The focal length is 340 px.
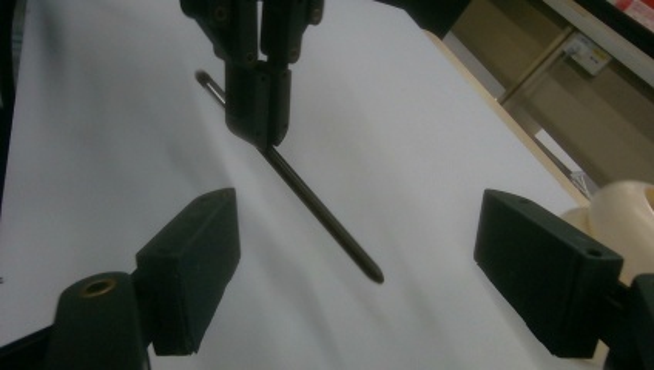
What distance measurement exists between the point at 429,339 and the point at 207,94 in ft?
0.74

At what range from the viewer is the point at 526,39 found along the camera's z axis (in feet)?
4.65

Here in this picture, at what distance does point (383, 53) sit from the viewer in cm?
42.8

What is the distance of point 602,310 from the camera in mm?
68

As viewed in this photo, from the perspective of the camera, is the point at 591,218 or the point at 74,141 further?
the point at 591,218

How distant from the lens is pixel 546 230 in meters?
0.08

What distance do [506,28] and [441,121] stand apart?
56.52 inches

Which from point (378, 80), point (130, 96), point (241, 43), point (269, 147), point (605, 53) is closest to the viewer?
point (241, 43)

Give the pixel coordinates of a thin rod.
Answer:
[324,208]

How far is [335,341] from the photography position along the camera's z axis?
0.18 metres

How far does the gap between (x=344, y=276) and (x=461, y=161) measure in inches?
8.16

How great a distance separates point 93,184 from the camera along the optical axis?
0.17 metres

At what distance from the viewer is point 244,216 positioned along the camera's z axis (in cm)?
20.0

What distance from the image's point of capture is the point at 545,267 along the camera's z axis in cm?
7.6

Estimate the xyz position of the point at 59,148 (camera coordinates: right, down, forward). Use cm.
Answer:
(-14.3, -1.9, 17.8)

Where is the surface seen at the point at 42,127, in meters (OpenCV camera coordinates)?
(-0.154, -0.031, 0.181)

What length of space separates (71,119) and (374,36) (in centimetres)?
37.1

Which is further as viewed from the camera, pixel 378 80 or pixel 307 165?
pixel 378 80
